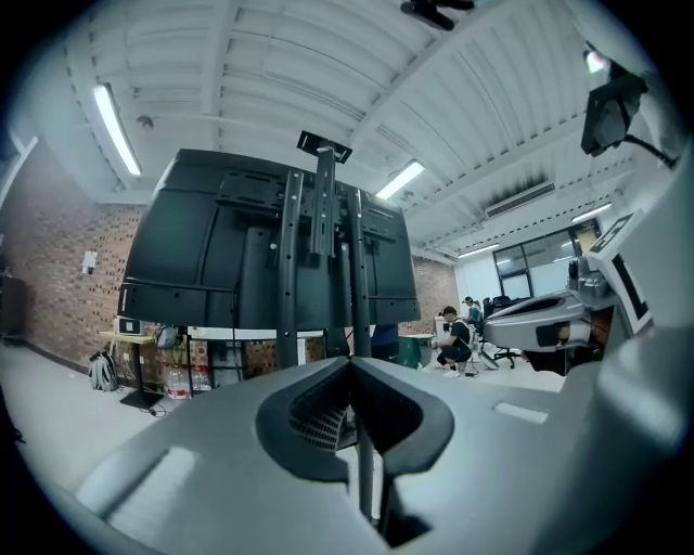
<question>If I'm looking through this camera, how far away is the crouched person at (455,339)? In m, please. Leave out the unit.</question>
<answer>1.99</answer>
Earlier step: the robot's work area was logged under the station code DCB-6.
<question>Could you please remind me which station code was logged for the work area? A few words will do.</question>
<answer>Station code DCB-6</answer>
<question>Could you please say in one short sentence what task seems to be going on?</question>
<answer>A robot seems to be operating in a workspace behind a large screen on a stand, though its exact task isn't clear.</answer>
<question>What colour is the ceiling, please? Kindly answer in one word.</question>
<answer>White</answer>
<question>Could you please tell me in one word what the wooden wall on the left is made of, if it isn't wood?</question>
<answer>Brick</answer>
